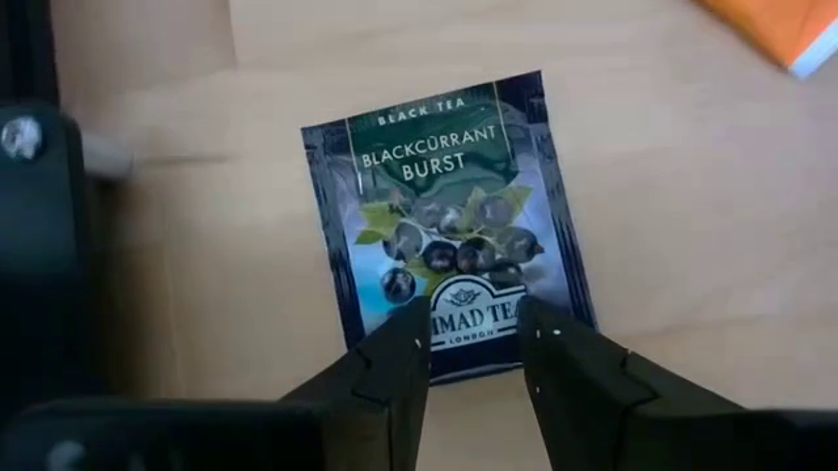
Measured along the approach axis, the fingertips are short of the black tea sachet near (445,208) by 1.0 cm.
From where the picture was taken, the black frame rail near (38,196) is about 9.9 cm away.
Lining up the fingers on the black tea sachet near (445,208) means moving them 0.4 cm left and 2.5 cm up.
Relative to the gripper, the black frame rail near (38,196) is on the left.
